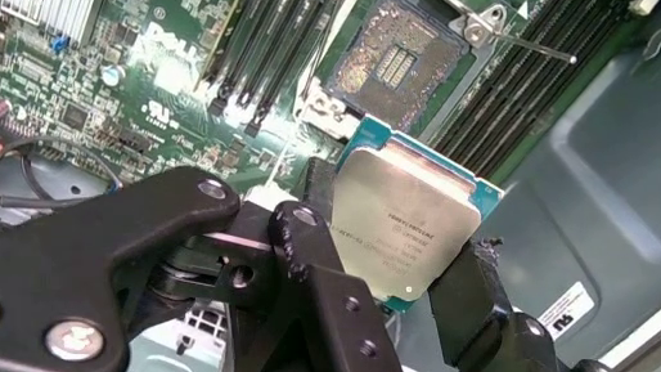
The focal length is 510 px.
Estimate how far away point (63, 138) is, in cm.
27.1
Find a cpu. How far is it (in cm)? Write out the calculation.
Position in the image: (403, 223)
Opposite edges: (333, 182), (456, 254)
Size in the image = √((456 - 333)² + (254 - 182)²) = 143 px
Actual size ≈ 4.2 cm
Distance = focal length · actual size / size in the image = 510 · 4.2 / 143 = 15.0 cm
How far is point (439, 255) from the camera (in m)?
0.15
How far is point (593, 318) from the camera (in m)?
0.20
